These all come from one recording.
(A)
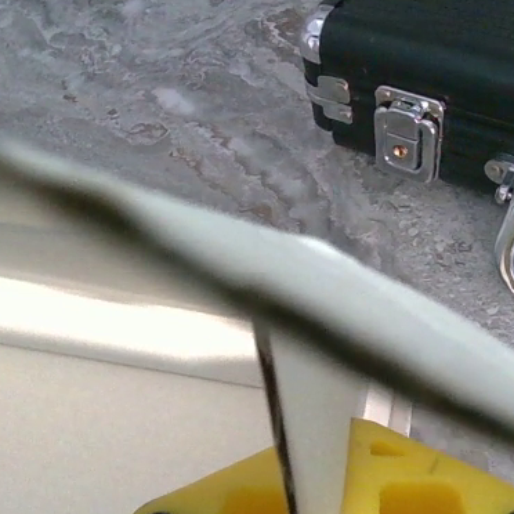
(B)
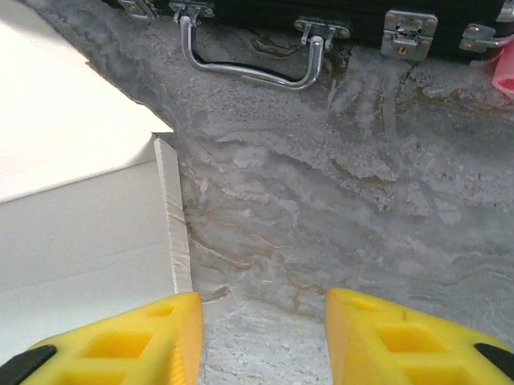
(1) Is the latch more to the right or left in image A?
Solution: right
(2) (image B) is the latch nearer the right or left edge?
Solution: right
